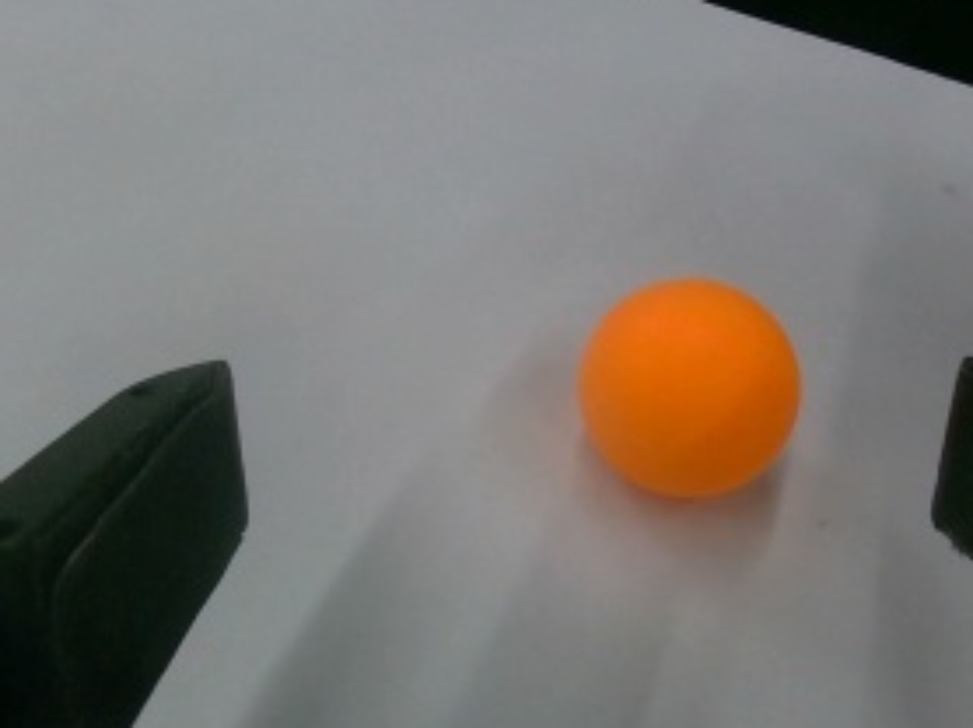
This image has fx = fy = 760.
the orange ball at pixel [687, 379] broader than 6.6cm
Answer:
No
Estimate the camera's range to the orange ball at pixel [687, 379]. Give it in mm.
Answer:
124
